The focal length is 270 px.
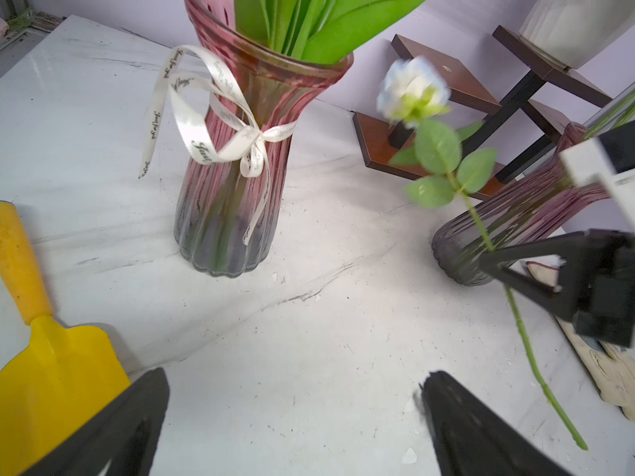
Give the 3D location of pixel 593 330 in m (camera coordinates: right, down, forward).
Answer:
(0.201, 0.063, 0.211)

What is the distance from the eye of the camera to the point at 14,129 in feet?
0.892

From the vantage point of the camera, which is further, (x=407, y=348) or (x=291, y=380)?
(x=407, y=348)

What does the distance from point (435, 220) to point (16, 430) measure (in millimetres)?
552

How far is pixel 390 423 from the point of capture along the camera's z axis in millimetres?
272

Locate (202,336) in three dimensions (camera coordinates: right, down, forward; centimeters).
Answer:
(-10.8, 8.6, 24.3)

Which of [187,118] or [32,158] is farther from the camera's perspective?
[32,158]

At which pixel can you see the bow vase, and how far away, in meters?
(229, 197), 0.203 meters

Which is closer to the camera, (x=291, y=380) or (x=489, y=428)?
(x=489, y=428)

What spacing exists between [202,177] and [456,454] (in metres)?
0.206

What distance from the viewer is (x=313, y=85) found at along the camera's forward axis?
0.466ft

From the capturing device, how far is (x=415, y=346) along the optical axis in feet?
1.097

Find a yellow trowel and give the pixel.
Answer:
(47,371)

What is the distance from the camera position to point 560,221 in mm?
339

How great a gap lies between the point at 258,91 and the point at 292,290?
8.34 inches

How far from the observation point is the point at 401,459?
0.847 ft

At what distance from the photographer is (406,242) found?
1.428ft

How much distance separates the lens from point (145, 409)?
7.5 centimetres

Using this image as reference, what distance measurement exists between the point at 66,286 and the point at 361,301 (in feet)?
0.984
